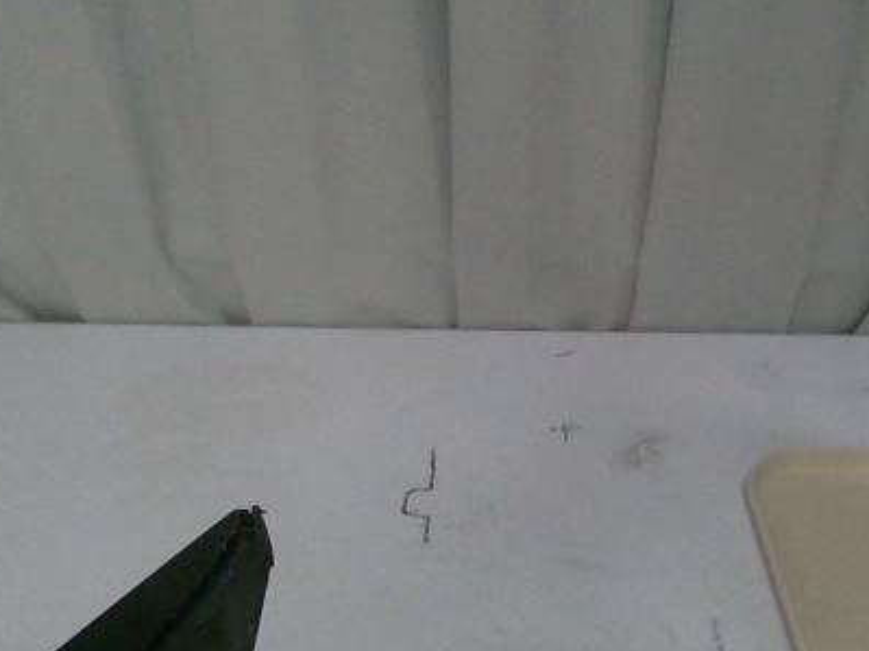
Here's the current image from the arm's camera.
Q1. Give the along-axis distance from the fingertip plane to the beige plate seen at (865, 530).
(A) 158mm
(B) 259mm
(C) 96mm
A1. B

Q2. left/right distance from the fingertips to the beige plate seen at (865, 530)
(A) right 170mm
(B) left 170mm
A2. A

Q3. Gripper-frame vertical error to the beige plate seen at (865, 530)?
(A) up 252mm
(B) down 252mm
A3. B

